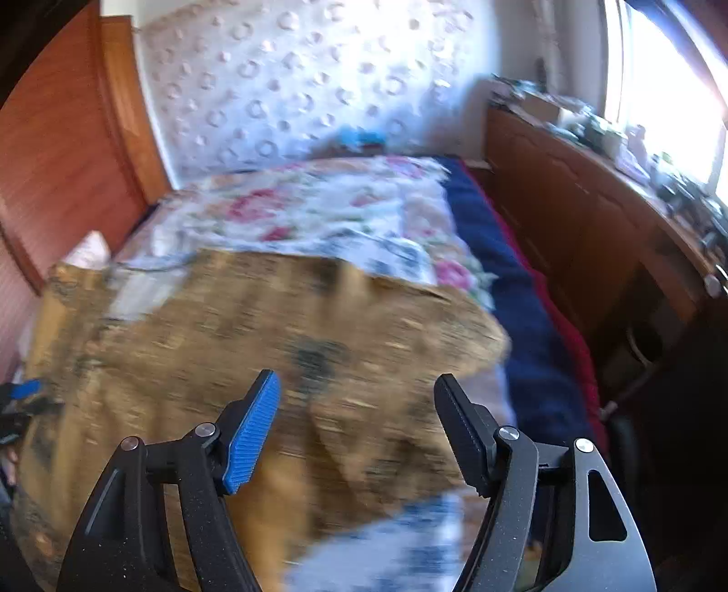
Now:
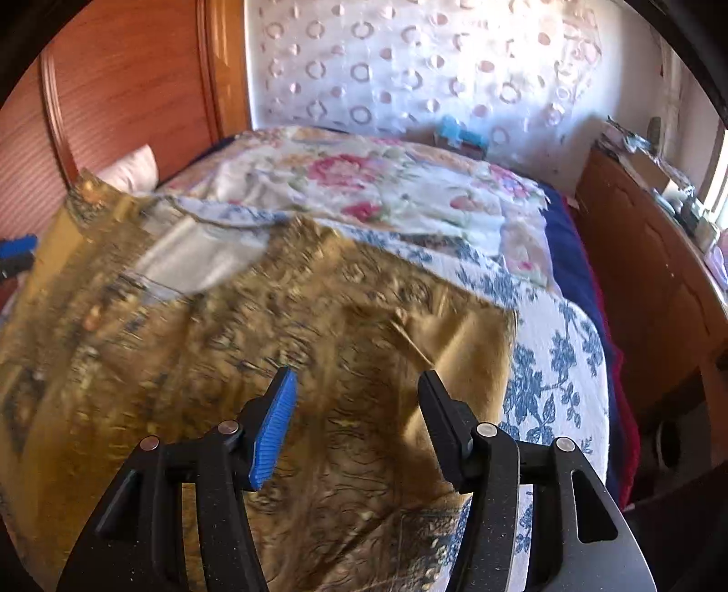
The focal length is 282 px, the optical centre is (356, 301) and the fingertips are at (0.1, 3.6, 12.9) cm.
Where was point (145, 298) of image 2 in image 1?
[125, 324]
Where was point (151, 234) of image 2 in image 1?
[115, 289]
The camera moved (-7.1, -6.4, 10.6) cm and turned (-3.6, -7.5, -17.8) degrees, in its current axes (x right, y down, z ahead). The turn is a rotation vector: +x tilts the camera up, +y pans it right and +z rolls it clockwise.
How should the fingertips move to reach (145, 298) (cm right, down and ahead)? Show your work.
Match in image 1: (125, 324)
Lens distortion: too large to triangulate
Estimated depth ≈ 15.7 cm
Right of the camera ≈ -14.8 cm
Down from the camera ≈ -0.2 cm
From the fingertips = (right, down, depth) − fingertips = (-14.8, -0.2, 15.7) − (0.1, 3.6, 12.9) = (-14.9, -3.8, 2.8) cm
Would the fingertips close on that exact spot? no
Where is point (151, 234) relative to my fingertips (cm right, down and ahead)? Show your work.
Match in image 1: (115, 289)
Lens distortion: too large to triangulate
Estimated depth ≈ 20.5 cm
Right of the camera ≈ -19.1 cm
Down from the camera ≈ -6.2 cm
From the fingertips = (right, down, depth) − fingertips = (-19.1, -6.2, 20.5) − (0.1, 3.6, 12.9) = (-19.2, -9.8, 7.6) cm
Would the fingertips close on that exact spot? no
